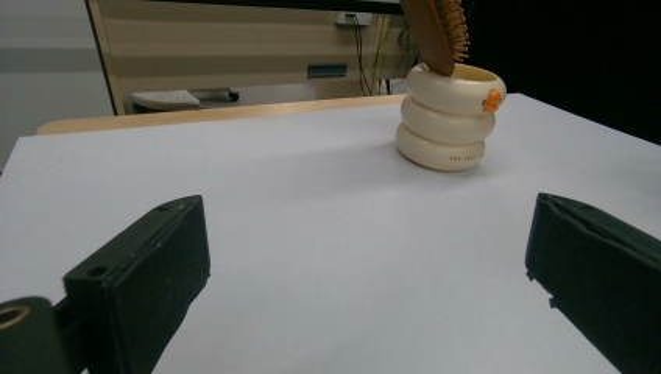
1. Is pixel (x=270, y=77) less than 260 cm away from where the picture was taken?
Yes.
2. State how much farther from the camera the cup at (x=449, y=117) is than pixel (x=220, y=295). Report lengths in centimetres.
The depth gap between pixel (x=220, y=295) and the farther cup at (x=449, y=117) is 13.2 cm.
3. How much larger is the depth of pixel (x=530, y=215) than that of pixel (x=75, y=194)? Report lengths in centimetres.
Behind pixel (x=75, y=194), at a greater camera distance, sits pixel (x=530, y=215), by 4.4 cm.
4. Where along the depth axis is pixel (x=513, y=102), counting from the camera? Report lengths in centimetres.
As far as I can tell, pixel (x=513, y=102) is 63.6 cm from the camera.
